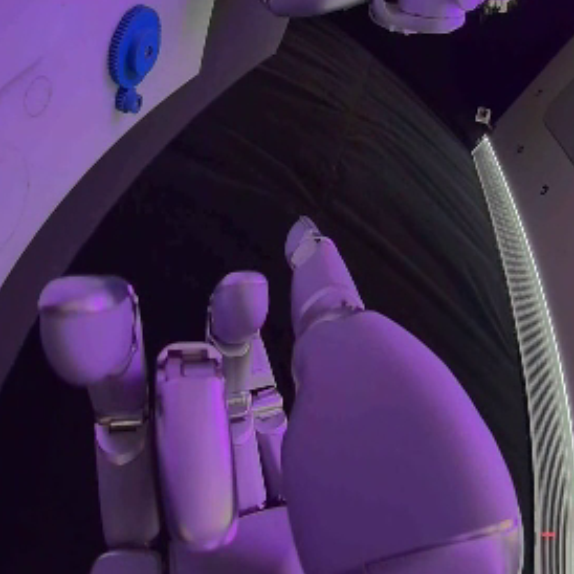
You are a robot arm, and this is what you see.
Q: Is the spot at (283, 168) nearer to the camera than the spot at (265, 216), or the other way round? Tell me briefly.
A: I'd say the spot at (265, 216).
Q: Can you tell me whether the spot at (260, 45) or the spot at (443, 329) is closer to the camera? Tell me briefly.
A: The spot at (260, 45) sits closer.
Q: whats closer to the camera the spot at (371, 51) or the spot at (520, 323)
Tell me briefly.
A: The spot at (520, 323) is nearer.
Q: What distance separates the spot at (503, 332) from the camera? Tell me briefly.
A: Looks like 1232 mm.
